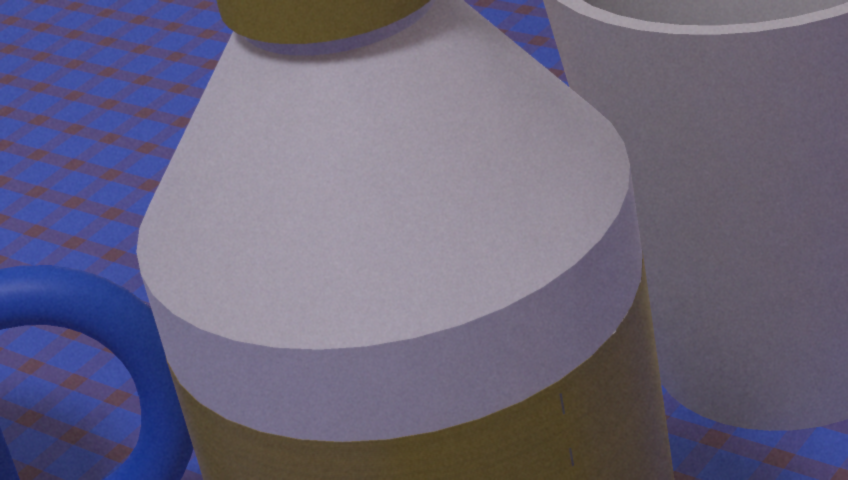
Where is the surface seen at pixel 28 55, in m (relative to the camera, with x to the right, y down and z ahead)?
(-0.112, -0.052, 0.567)

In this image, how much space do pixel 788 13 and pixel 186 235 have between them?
17.1cm

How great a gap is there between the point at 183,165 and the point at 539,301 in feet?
0.167

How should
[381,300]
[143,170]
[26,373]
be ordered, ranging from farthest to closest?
1. [143,170]
2. [26,373]
3. [381,300]

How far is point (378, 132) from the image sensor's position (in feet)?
0.803

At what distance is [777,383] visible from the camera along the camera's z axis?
0.368 metres

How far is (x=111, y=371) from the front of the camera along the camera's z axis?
0.430 metres

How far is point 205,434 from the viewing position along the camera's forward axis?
0.884ft

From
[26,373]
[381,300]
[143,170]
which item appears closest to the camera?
[381,300]

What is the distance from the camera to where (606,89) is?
0.340 metres

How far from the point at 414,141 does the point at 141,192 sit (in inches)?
10.05

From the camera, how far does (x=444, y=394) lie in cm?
24.9

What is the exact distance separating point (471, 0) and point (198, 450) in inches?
11.37

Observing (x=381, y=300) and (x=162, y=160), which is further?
(x=162, y=160)

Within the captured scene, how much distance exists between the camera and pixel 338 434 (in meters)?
0.252

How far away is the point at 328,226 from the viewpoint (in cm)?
24.5

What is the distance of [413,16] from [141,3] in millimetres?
347

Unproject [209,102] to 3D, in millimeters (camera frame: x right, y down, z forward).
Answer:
(-28, -18, 259)

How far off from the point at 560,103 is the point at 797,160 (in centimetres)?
8.4

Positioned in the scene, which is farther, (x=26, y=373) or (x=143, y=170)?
(x=143, y=170)

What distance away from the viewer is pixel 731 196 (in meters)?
0.340

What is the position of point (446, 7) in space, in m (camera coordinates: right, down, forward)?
(0.003, -0.029, 0.254)

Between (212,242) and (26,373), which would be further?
(26,373)
